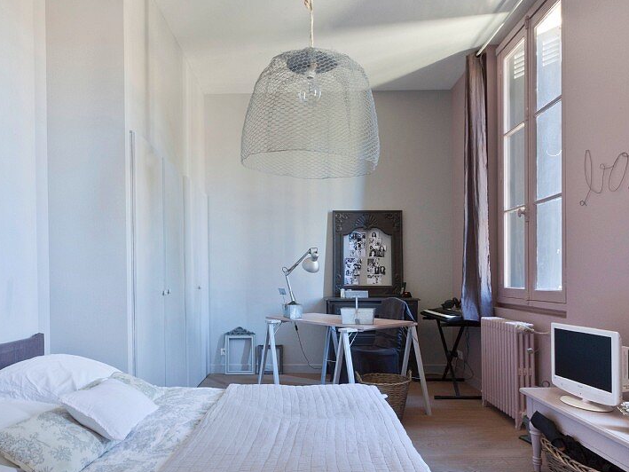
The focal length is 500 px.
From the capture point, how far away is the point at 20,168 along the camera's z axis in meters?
2.62

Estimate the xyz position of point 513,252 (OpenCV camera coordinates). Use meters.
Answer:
(1.65, 0.14, 4.22)

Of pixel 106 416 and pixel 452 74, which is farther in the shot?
pixel 452 74

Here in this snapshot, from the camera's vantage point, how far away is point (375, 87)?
5.40 metres

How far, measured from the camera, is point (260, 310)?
544 cm

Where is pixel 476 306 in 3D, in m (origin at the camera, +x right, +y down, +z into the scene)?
(1.40, 0.62, 4.35)

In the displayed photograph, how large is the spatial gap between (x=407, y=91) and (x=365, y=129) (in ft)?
10.2

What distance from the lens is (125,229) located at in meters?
2.90

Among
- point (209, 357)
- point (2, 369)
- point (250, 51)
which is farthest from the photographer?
point (209, 357)

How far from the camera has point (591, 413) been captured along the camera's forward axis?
2.34 m

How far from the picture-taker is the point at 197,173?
5.13m

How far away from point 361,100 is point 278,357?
3.46 m

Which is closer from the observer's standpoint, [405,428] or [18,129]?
[18,129]

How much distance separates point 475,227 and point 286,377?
2362 mm

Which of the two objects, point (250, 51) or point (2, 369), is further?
point (250, 51)

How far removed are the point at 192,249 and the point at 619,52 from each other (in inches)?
142

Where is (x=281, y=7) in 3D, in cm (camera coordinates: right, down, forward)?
(-25, -167, 373)

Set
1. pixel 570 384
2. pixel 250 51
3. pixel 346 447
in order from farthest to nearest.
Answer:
pixel 250 51 > pixel 570 384 > pixel 346 447

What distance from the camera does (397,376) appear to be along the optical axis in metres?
4.03

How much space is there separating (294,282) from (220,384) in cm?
135

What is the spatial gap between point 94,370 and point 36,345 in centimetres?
54

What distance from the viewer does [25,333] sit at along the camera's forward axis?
2614mm

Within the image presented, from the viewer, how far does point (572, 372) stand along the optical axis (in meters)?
2.59
